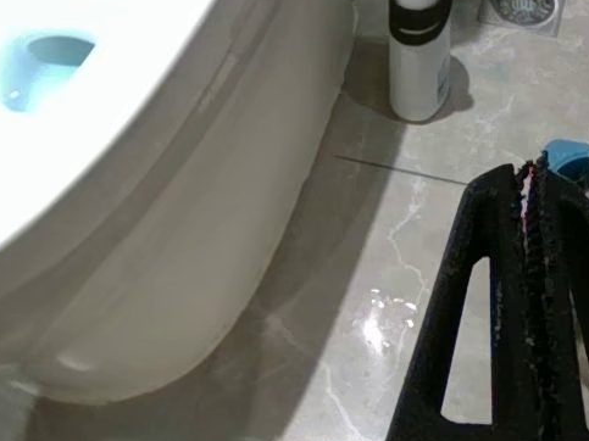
### how far apart pixel [188, 221] and pixel [34, 282]
In centimeters, please.
23 centimetres

### farther from camera: pixel [34, 282] than pixel [188, 221]? (yes/no)
No

### How far off is pixel [510, 98] from pixel [231, 208], in centimeters?
37 centimetres

### Between pixel [411, 139] and pixel [24, 44], how far is it, in centimeters?
39 centimetres

### Need the closer of pixel [411, 139] and pixel [24, 44] to the camera.
Pixel [24, 44]

### what is distance of pixel [231, 208] to the camera
In centimeters, please.
71 centimetres

